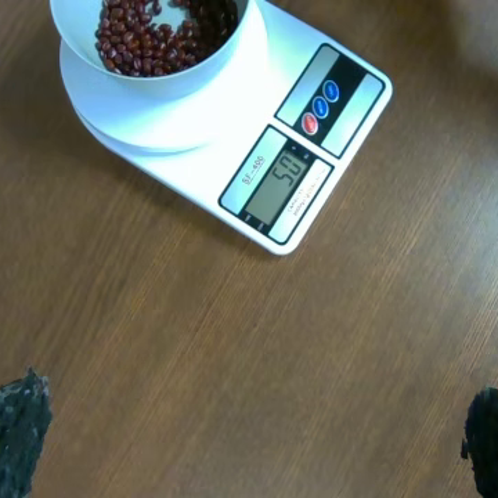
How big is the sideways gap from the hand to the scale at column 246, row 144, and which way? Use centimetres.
1.2 left
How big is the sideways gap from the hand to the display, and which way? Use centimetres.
1.2 right
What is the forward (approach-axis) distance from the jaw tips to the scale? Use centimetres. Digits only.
24.2
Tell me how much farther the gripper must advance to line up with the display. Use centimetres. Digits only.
23.2
